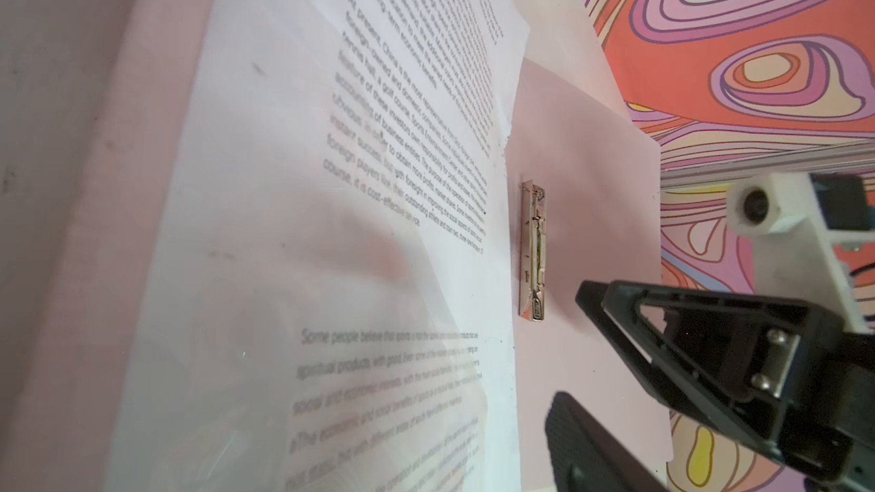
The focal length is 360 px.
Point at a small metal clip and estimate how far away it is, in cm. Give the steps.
Position in the image: (534, 196)
Opposite edges: (531, 319), (534, 185)
Span in the image = √((534 − 531)² + (319 − 185)²) = 134 px
Actual span ≈ 9.4 cm
Depth = focal length × actual span ÷ span in the image = 360 × 9.4 ÷ 134 = 25.3 cm
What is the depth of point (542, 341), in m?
0.274
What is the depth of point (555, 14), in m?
0.377
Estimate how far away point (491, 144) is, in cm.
22.8
